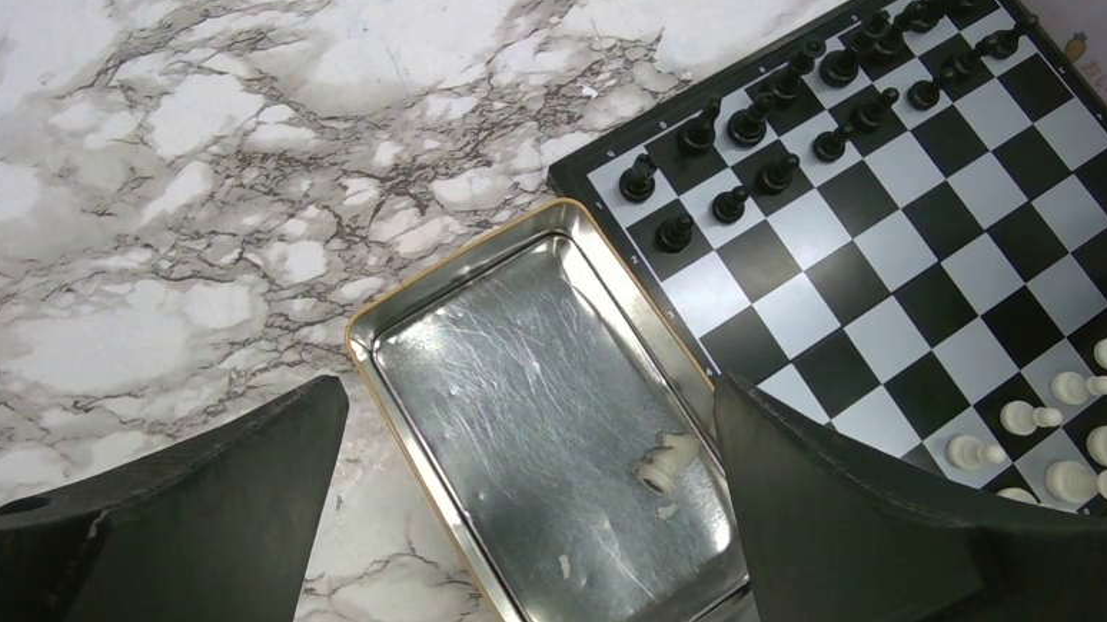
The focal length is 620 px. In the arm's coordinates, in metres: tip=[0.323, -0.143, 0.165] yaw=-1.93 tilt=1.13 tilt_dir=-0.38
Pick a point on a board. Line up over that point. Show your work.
Board: pixel (920, 282)
Spot straight below the gripper: (524, 430)
Error right in the image ≈ 0.193 m
Error up in the image ≈ 0.068 m
Image right, in the arm's axes = (cos(yaw), sin(yaw)) = (cos(-1.93), sin(-1.93)) = (-0.352, -0.936)
Image up, in the arm's axes = (-sin(yaw), cos(yaw)) = (0.936, -0.352)
Move = error right × image right + error up × image up = 0.193 × (-0.352, -0.936) + 0.068 × (0.936, -0.352) = (-0.004, -0.205) m
New position = tip + move = (0.323, -0.143) + (-0.004, -0.205) = (0.319, -0.348) m
Distance to move = √((-0.004)² + (-0.205)²) = 0.205 m
Lined up already (within 0.02 m)? 0.205 ≥ 0.02, so no
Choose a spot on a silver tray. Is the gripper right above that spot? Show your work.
Silver tray: pixel (532, 373)
Spot straight below the gripper: (524, 430)
Error right in the image ≈ 0.004 m
Error up in the image ≈ 0.026 m
Image right, in the arm's axes = (cos(yaw), sin(yaw)) = (cos(-1.93), sin(-1.93)) = (-0.352, -0.936)
Image up, in the arm's axes = (-sin(yaw), cos(yaw)) = (0.936, -0.352)
Move = error right × image right + error up × image up = 0.004 × (-0.352, -0.936) + 0.026 × (0.936, -0.352) = (0.023, -0.013) m
New position = tip + move = (0.323, -0.143) + (0.023, -0.013) = (0.346, -0.156) m
Distance to move = √(0.023² + (-0.013)²) = 0.026 m
Lined up (within 0.02 m)? 0.026 ≥ 0.02, so no
